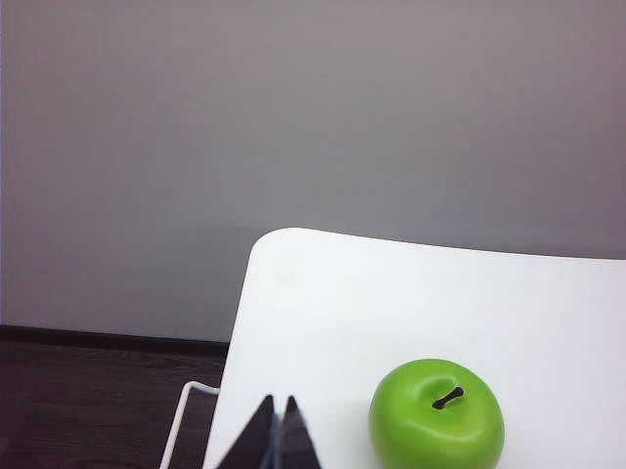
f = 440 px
Input: From the camera, how far is the dark skirting strip at 109,338? Use a full sentence.
Output: From where the picture was taken, the dark skirting strip at 109,338 is about 1172 mm away.
Input: Would the surface at 65,371 be farther from the viewpoint than the surface at 323,380? Answer yes or no.
Output: yes
Input: How far does the camera sit from the surface at 590,150? Use a full sentence.
Output: Along the camera's viewing axis, the surface at 590,150 is 773 mm out.
Input: The surface at 150,380 closer than the surface at 271,173? Answer yes or no.
Output: no
Input: Need depth of the surface at 238,19 from the camera. Use a full sentence.
Output: The surface at 238,19 has a depth from the camera of 667 mm.
